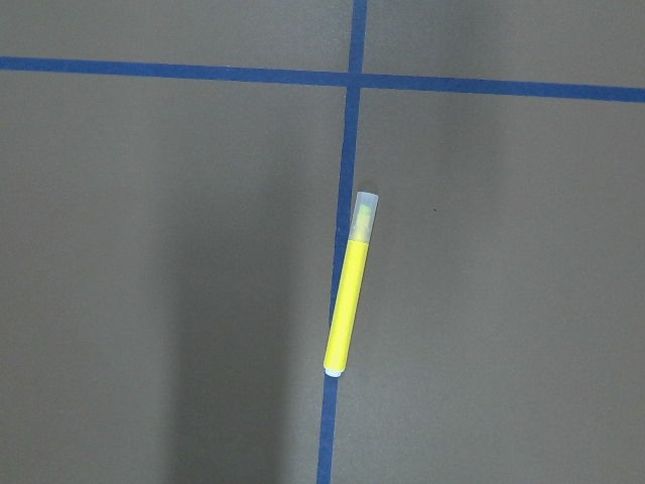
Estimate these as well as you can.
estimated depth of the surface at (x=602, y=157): 33.1 centimeters
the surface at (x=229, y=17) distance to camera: 34.7 centimeters
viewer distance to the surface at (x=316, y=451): 34.7 centimeters
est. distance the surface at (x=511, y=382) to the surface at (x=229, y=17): 34.0 centimeters
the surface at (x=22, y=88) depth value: 35.8 centimeters
